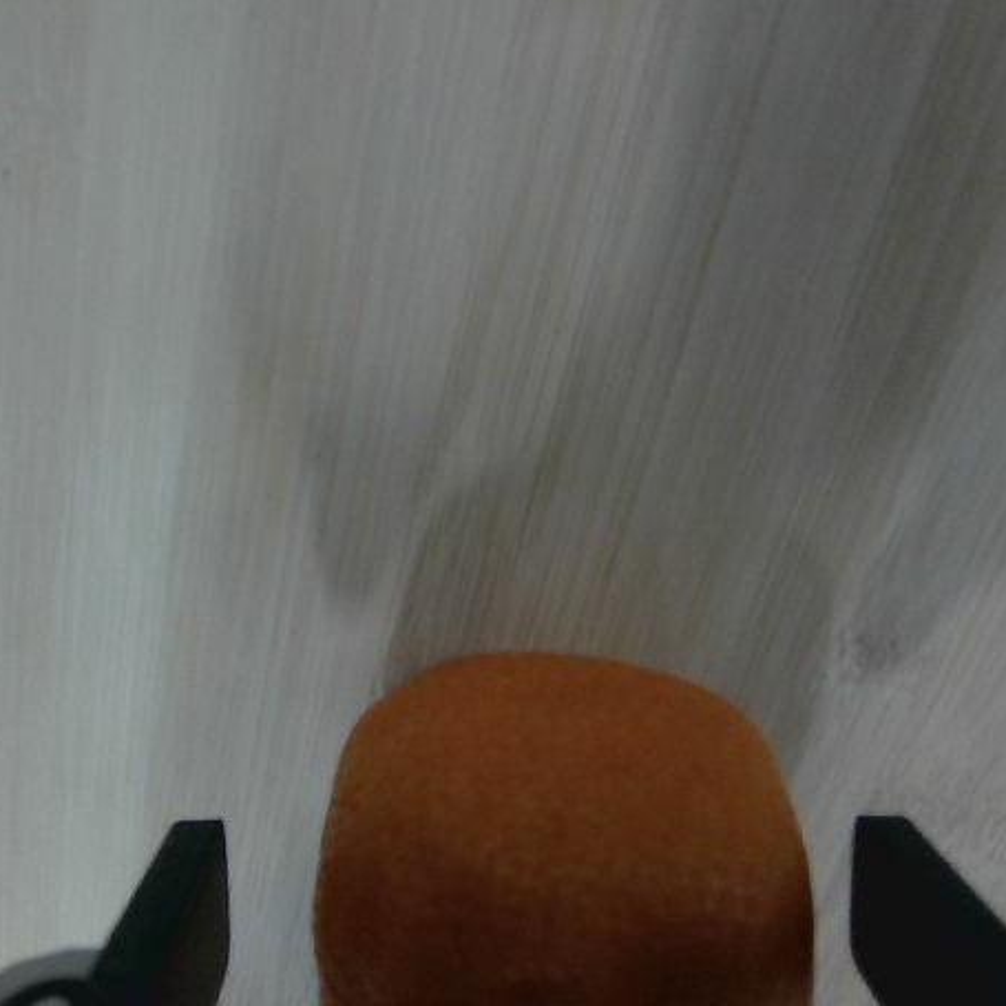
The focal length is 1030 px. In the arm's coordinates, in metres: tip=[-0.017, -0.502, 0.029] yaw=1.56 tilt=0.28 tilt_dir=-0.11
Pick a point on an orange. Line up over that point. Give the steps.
Orange: at (564, 830)
Spot straight below the gripper: (524, 743)
Error right in the picture ≈ 0.003 m
Error up in the picture ≈ 0.025 m (measured in the arm's xy plane; from this camera angle, the point appears below the landing spot)
Picture right, in the arm's axes = (cos(yaw), sin(yaw)) = (cos(1.56), sin(1.56)) = (0.011, 1.000)
Picture up, in the arm's axes = (-sin(yaw), cos(yaw)) = (-1.000, 0.011)
Move = error right × picture right + error up × picture up = 0.003 × (0.011, 1.000) + 0.025 × (-1.000, 0.011) = (-0.025, 0.003) m
New position = tip + move = (-0.017, -0.502) + (-0.025, 0.003) = (-0.042, -0.499) m
Length of the move = √((-0.025)² + 0.003²) = 0.025 m
Lined up before the move (within 0.02 m)? 0.025 ≥ 0.02, so no
